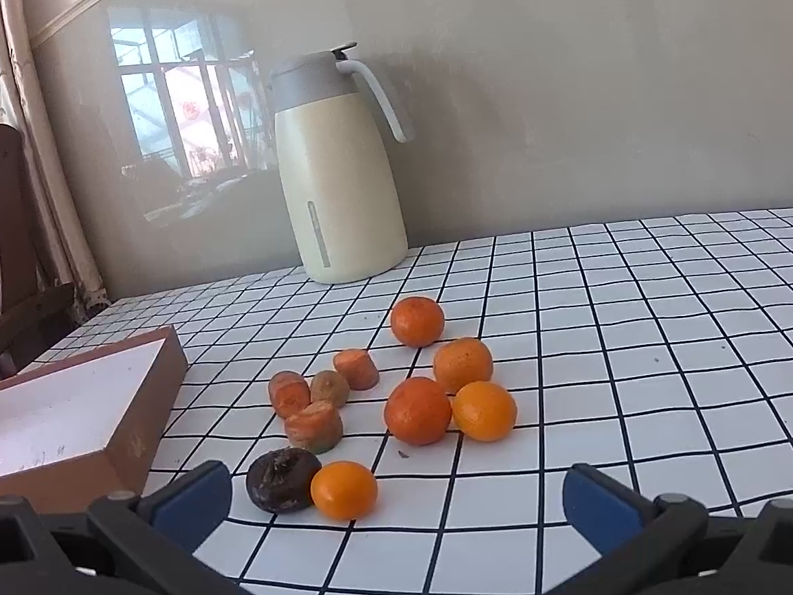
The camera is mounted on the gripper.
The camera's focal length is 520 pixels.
Query: Raising the minimum range of a depth filter until one of the cream thermos jug seen at <343, 189> or the fruits seen at <391, 402> is dropped, which goes first?
a. the cream thermos jug
b. the fruits
Result: b
Query: Dragging both straight at the camera, does the cream thermos jug seen at <343, 189> reach it before the fruits seen at <391, 402>?
a. no
b. yes
Result: a
